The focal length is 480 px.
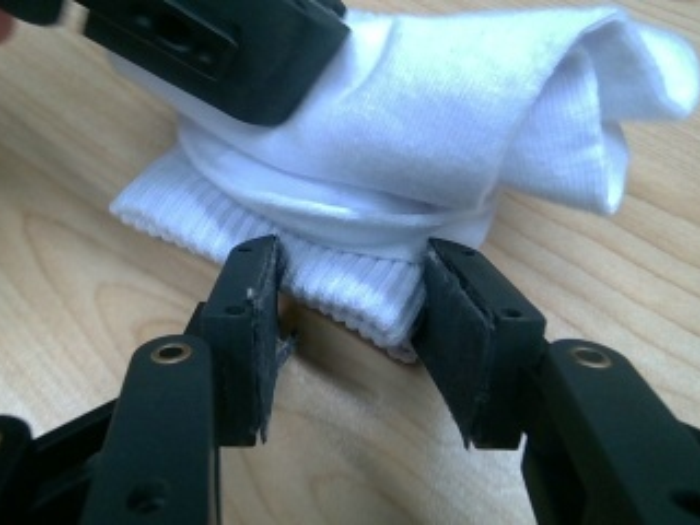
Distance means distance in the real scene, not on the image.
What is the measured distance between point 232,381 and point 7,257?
0.083 m

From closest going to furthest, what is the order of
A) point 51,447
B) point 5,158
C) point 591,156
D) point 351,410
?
point 51,447
point 591,156
point 351,410
point 5,158

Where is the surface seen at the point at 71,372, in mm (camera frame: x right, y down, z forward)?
(-61, 24, 98)

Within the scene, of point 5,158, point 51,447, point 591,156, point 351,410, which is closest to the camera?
point 51,447

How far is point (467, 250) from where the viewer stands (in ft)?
0.282

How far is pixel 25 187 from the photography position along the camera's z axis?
0.395 ft

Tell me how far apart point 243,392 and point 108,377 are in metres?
0.050

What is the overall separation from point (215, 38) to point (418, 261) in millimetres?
53

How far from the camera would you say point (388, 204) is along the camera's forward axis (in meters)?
0.088

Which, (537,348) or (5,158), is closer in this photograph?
(537,348)

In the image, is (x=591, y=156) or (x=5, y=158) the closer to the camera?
(x=591, y=156)

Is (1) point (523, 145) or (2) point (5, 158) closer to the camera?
(1) point (523, 145)

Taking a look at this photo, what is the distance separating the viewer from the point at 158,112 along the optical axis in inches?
5.45

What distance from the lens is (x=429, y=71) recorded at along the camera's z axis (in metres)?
0.071

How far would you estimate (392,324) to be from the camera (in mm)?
85

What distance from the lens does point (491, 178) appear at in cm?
7.4

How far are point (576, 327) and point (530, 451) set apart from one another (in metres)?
0.061

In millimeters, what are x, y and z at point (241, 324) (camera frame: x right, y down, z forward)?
(-15, 8, 63)

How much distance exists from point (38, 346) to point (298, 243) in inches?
2.49

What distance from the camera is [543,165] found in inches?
3.19

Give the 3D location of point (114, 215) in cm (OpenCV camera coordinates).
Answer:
(-5.6, -1.1, 10.9)

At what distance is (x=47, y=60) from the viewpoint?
5.71 inches

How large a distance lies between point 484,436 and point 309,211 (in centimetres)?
4.7
